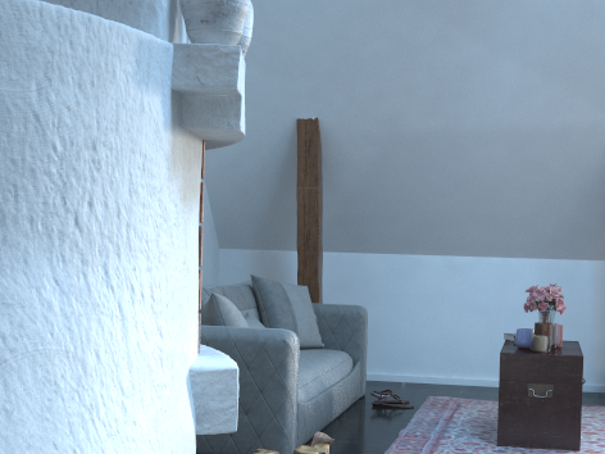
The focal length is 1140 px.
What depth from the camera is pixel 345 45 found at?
7364 mm

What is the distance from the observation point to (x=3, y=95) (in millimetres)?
2598

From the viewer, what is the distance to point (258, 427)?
17.5ft

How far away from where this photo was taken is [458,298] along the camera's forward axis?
8335 mm

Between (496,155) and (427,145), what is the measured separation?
0.47m

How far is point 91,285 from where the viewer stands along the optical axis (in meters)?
2.79

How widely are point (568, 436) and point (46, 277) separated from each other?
3810 millimetres

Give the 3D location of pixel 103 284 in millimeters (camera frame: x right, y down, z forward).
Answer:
(-496, 143, 2840)

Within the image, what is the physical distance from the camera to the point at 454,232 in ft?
26.9

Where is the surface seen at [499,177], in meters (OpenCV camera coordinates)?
(1.36, -0.34, 7.82)

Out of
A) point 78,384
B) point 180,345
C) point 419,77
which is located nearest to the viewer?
point 78,384

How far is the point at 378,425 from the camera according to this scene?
21.1ft

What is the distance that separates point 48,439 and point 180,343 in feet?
2.90

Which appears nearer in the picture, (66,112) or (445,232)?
(66,112)

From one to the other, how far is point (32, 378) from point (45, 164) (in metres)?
0.51

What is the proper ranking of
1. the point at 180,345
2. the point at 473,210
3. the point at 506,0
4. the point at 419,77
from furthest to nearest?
the point at 473,210
the point at 419,77
the point at 506,0
the point at 180,345

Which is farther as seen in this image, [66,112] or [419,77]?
[419,77]

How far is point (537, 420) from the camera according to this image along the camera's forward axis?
19.1ft

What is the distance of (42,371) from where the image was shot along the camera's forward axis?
2.55m

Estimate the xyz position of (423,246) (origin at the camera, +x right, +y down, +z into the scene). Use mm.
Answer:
(892, 147, 8342)

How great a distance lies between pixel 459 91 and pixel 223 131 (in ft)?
13.8

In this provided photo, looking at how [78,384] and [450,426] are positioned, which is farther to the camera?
[450,426]

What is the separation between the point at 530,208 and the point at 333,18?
1956 mm
